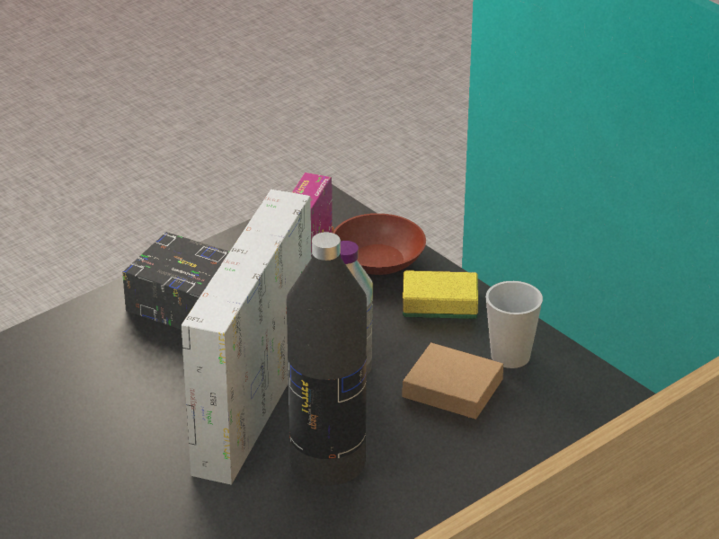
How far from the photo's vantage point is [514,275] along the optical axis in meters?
2.92

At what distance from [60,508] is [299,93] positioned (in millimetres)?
2457

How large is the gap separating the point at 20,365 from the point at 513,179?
33.21 inches

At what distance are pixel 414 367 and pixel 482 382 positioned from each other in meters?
0.09

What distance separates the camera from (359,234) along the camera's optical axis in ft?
8.43

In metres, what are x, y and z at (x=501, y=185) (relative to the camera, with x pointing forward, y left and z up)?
(2.861, -0.213, 0.126)

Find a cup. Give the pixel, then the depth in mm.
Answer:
(512, 322), 2304 mm

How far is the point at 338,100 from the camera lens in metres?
4.47

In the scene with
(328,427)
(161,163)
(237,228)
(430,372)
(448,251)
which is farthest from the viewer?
(161,163)

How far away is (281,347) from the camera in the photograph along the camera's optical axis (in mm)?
2273

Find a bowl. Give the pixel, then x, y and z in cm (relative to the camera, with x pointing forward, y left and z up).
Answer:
(383, 241), at (257.1, -3.2, 3.8)

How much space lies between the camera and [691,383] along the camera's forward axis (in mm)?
1897

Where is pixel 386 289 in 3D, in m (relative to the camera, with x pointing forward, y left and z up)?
(2.491, -0.035, -0.026)

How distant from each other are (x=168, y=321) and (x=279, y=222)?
0.894 ft

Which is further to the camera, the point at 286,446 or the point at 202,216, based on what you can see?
the point at 202,216

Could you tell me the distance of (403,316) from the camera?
244.1cm

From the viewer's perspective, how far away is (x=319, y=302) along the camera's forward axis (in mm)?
2041

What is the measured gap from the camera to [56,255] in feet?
12.95

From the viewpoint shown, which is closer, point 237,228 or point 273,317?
point 273,317
